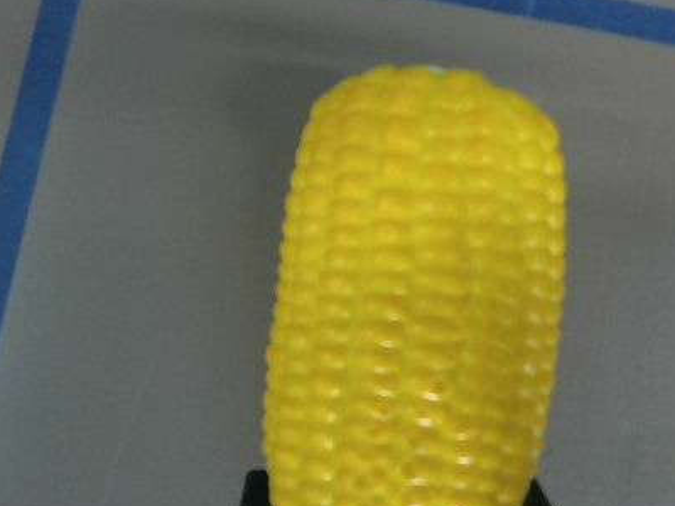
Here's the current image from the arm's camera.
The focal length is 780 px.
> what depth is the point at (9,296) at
It's roughly 0.190 m from the lens.
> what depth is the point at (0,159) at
It's roughly 0.193 m from the lens.
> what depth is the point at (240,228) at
It's roughly 0.192 m from the lens.
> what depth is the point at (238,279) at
It's roughly 0.191 m from the lens.
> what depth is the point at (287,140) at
It's roughly 0.194 m from the lens.
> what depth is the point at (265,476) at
It's roughly 0.155 m from the lens.
